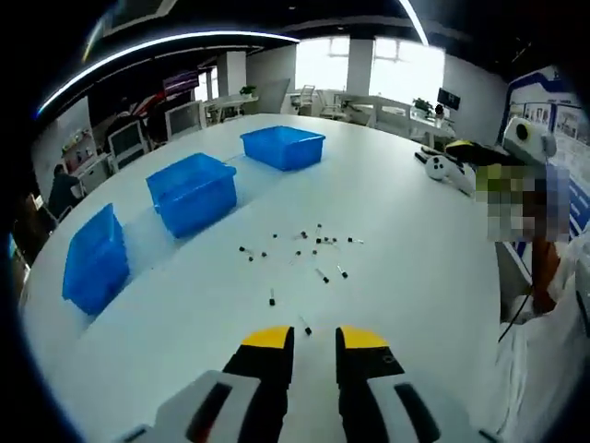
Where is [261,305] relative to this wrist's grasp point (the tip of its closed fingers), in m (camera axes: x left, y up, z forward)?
(0.041, -0.009, 0.042)

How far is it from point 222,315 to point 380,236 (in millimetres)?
200

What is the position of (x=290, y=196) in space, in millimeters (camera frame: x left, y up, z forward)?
(28, 67, 294)

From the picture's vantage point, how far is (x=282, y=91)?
112.2 cm

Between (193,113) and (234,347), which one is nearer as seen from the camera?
(234,347)

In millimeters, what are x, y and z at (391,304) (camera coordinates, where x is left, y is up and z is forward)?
(-79, -61, 168)

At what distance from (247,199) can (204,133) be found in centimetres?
71.9

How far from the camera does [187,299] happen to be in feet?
0.54

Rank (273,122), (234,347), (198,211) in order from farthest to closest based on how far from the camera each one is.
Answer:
(273,122), (198,211), (234,347)

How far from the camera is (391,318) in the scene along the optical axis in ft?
0.52

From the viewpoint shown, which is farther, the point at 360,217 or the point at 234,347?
the point at 360,217

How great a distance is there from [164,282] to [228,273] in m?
0.08

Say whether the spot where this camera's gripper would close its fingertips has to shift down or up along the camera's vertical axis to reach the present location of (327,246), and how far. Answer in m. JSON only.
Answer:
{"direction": "up", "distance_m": 0.043}

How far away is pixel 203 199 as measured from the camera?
22.6 cm

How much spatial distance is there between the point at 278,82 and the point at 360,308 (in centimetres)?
162.5

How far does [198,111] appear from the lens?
1.53 m

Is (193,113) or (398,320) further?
(193,113)

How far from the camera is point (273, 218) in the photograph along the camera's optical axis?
254 millimetres

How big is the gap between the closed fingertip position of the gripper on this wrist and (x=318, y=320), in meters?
0.04

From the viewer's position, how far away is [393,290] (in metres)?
0.18

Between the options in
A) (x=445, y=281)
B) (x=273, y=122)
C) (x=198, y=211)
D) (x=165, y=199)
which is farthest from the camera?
(x=273, y=122)

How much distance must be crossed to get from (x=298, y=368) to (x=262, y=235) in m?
0.15

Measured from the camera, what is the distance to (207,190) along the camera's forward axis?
225mm

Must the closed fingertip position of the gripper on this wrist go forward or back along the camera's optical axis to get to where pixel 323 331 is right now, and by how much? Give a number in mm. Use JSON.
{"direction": "forward", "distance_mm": 26}

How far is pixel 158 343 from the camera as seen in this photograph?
12.3 cm

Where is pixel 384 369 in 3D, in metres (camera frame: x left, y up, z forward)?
(-0.032, -0.055, 0.065)

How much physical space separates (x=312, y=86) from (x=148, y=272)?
15.727 feet
